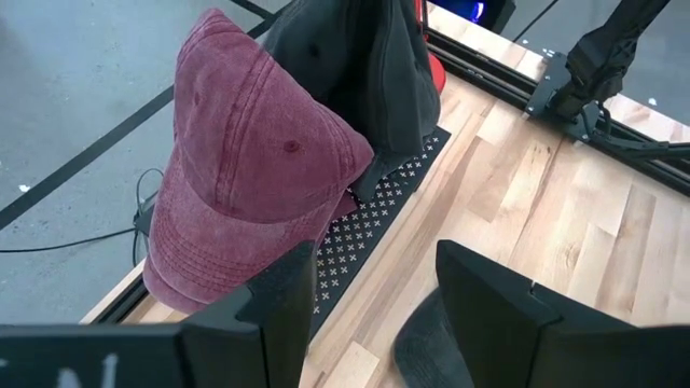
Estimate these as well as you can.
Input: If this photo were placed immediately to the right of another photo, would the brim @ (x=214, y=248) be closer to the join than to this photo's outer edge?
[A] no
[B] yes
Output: B
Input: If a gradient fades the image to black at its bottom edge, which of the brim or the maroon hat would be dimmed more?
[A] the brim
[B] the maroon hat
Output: A
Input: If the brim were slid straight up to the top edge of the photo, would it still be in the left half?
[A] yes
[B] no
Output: A
